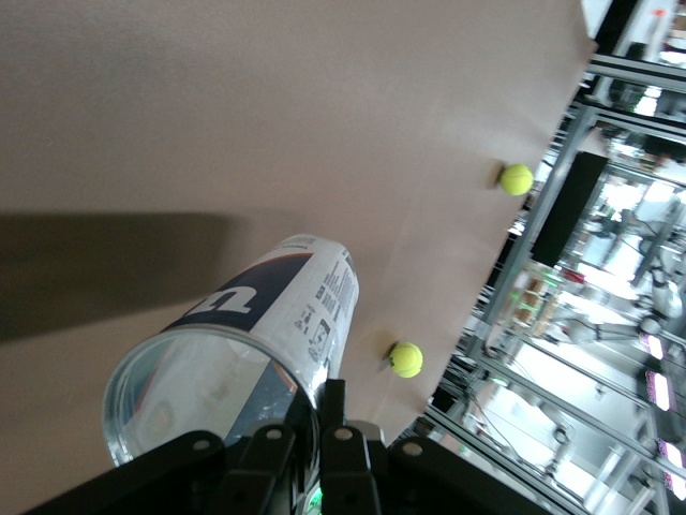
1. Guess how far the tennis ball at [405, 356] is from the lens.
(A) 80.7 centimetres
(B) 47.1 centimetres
A
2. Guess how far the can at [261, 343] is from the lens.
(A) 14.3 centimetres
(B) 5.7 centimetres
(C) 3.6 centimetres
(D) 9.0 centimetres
A
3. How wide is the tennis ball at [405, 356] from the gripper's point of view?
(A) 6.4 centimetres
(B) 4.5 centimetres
A
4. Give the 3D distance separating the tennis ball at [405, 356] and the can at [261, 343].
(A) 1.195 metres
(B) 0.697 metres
B
